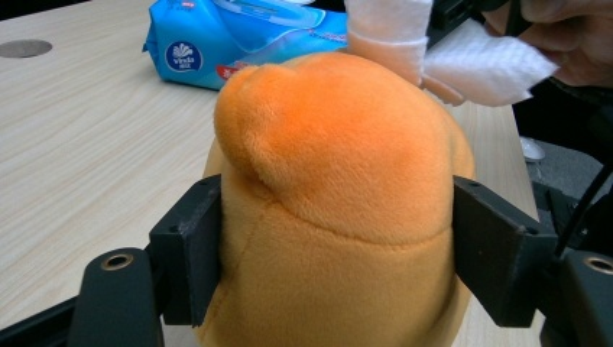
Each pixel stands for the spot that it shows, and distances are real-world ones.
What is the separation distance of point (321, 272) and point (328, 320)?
0.011 m

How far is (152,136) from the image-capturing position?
25.1 centimetres

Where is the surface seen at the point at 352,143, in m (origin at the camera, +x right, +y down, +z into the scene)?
(0.009, -0.006, 0.063)

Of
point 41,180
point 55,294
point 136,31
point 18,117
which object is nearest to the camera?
point 55,294

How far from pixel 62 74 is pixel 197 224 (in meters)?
0.335

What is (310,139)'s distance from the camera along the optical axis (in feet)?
0.200

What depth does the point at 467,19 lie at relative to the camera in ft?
0.415

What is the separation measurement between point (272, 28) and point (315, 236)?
257mm

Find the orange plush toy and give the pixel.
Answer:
[340, 190]

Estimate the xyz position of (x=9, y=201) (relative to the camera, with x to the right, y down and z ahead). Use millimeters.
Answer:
(-181, 17, 190)

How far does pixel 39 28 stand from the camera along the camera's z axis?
0.370 m

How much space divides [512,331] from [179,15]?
0.335 meters

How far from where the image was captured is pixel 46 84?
0.285 metres

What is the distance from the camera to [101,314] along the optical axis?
0.164 feet

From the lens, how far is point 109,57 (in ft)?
1.114

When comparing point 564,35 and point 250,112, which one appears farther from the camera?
point 564,35

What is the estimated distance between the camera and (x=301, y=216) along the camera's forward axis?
0.062m
